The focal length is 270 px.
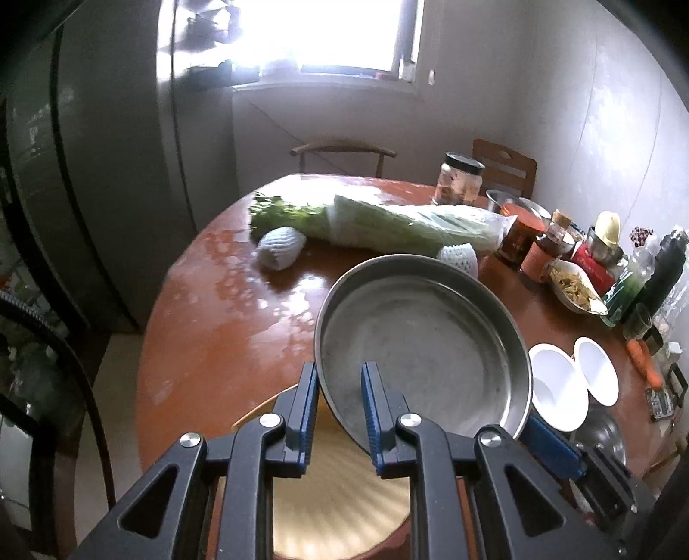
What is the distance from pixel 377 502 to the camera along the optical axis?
0.565ft

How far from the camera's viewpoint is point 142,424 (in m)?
0.19

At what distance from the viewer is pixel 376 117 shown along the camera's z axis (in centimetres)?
105.2

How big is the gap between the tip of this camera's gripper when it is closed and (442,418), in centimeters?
6.6

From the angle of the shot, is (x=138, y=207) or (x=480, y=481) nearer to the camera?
(x=480, y=481)

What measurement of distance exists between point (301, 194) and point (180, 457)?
567 mm

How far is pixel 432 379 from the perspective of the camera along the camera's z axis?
0.15 meters

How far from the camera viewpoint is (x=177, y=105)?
19.22 inches

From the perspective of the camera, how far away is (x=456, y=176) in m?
0.48

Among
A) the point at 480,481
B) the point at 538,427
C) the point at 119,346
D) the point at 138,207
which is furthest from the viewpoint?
the point at 119,346

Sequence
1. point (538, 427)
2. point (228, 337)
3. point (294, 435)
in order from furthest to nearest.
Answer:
point (228, 337)
point (538, 427)
point (294, 435)

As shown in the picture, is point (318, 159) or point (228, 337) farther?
point (318, 159)

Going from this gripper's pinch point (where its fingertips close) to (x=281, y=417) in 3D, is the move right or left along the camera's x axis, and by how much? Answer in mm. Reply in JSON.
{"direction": "left", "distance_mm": 20}

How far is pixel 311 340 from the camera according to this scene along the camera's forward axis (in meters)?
0.29

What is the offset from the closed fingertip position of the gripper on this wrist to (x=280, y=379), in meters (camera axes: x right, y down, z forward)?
(-0.062, 0.044, 0.122)

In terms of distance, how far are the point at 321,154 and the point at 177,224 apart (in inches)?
29.95

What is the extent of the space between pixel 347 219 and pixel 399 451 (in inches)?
12.96

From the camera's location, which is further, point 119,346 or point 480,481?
point 119,346

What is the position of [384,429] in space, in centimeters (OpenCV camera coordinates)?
(1.3, 4.0, 7.6)

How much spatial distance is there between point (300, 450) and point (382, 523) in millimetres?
166

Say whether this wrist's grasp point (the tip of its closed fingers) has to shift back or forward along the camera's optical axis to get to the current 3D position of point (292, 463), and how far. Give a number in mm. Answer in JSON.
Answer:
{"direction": "back", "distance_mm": 64}

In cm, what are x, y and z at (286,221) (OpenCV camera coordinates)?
(-8.1, -11.5, 36.5)

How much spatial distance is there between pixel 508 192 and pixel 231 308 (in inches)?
54.74

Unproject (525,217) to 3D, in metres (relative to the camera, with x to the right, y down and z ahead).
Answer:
(0.352, -0.161, 0.400)

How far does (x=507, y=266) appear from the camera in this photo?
1.429ft

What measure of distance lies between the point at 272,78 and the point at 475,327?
1312 mm

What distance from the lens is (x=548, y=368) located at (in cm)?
24.5
